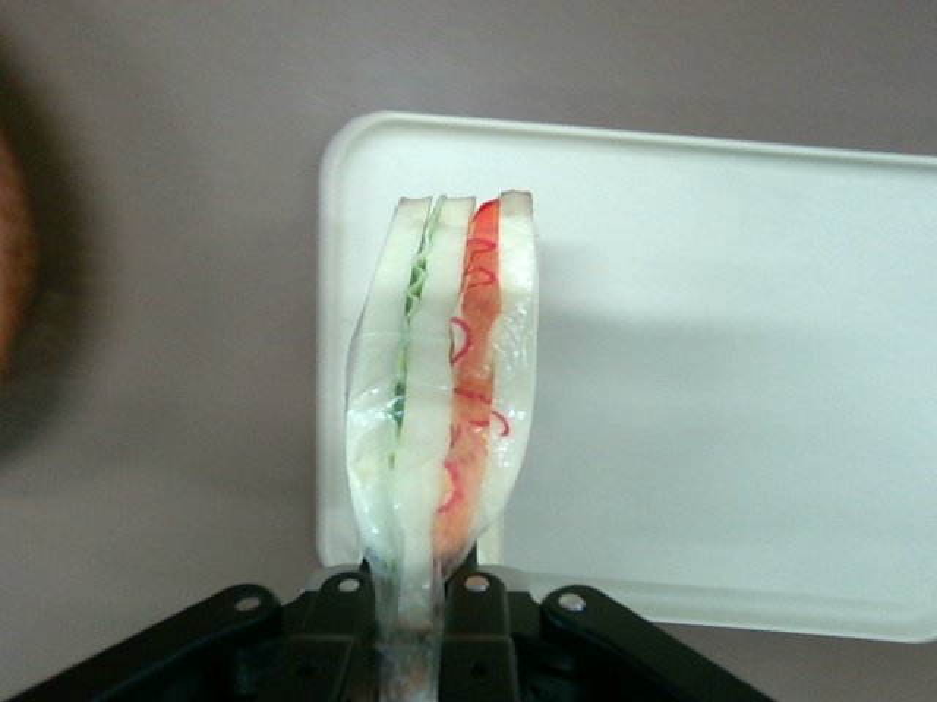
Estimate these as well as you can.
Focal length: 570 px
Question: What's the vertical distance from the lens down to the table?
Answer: 29.4 centimetres.

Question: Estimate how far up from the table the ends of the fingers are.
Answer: 15.0 centimetres.

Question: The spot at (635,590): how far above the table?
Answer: 0.0 centimetres.

